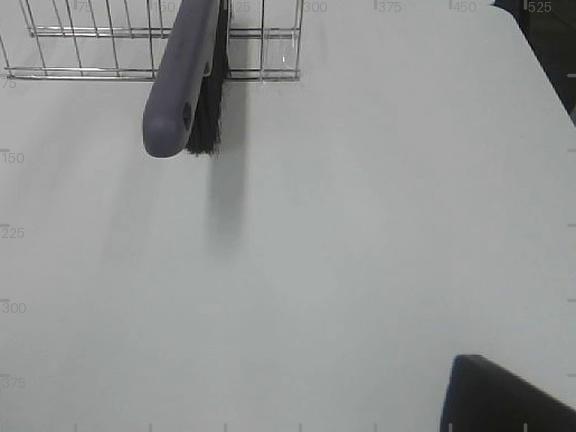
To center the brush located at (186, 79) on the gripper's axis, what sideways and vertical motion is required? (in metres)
0.016 m to the left, then 0.046 m up
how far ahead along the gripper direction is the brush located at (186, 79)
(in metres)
about 0.279 m
